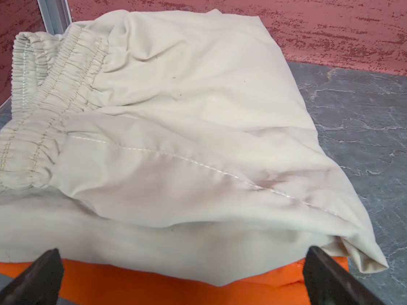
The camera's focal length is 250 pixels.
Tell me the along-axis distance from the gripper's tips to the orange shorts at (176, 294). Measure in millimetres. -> 29
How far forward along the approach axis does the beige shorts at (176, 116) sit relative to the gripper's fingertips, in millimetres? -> 130
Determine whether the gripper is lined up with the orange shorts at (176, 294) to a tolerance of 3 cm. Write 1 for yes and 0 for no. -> 0
